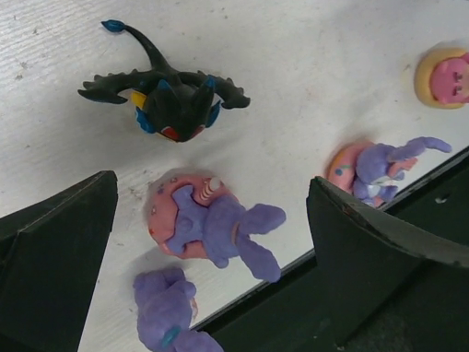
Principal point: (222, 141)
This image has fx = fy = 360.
Where does the black bat-like plastic figurine lie, in inches, relative to the point between the gripper's closed fingertips? Use camera axes x right, y down, z forward.
(-0.8, -1.5, 1.2)
hey, could you tell me where the purple bunny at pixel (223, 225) is compared to the gripper's fingertips? i'd like x, y, z in inches, with the camera's axes being x right, y down, z forward.
(0.2, 1.2, 2.4)
